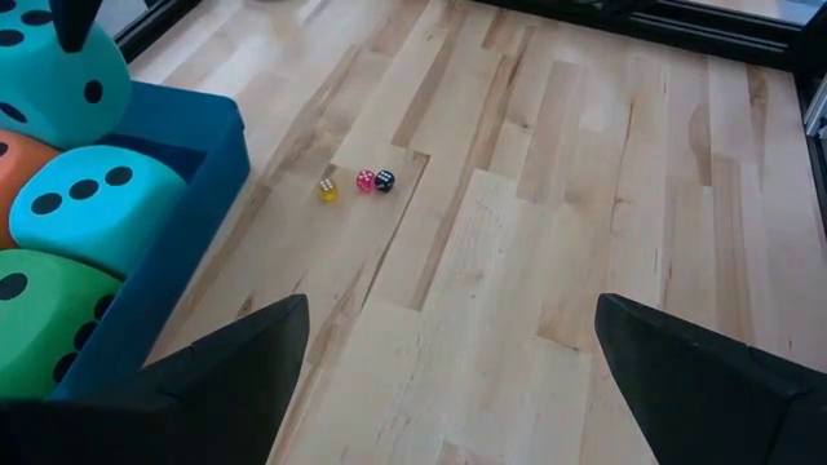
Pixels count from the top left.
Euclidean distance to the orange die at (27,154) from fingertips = 34.1 cm.
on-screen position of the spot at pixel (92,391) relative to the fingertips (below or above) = Below.
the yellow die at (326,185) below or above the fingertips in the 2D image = Above.
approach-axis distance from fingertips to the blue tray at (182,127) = 28.8 cm.
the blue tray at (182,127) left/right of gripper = Left.
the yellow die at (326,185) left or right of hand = Left.
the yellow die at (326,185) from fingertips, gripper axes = Left 9.3 cm; down 3.0 cm; forward 27.3 cm.
